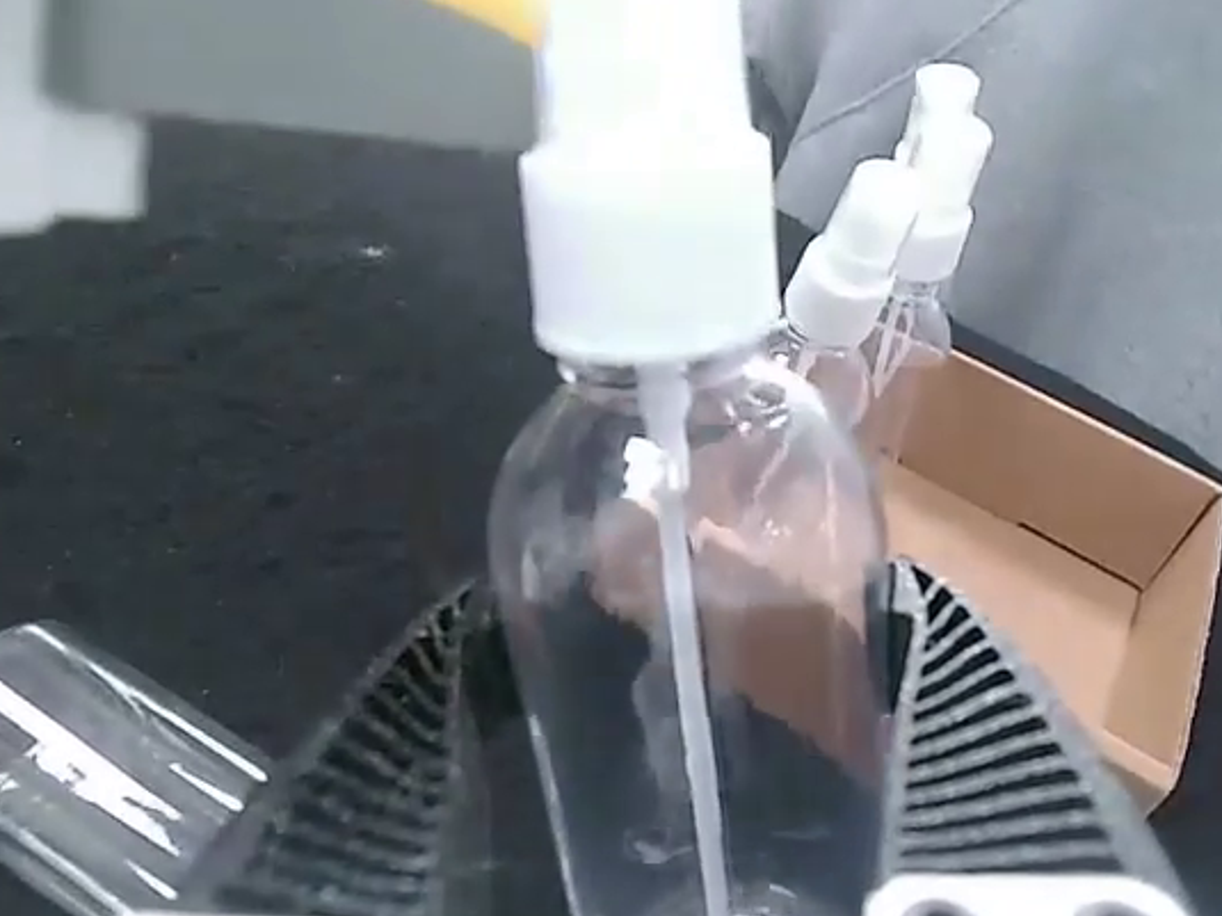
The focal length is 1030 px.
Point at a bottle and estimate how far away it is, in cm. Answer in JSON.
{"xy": [841, 284], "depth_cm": 24.2}
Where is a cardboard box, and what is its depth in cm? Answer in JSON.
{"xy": [1079, 540], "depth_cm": 37.4}
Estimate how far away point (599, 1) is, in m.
0.09
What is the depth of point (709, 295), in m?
0.10
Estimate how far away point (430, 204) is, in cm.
45.9
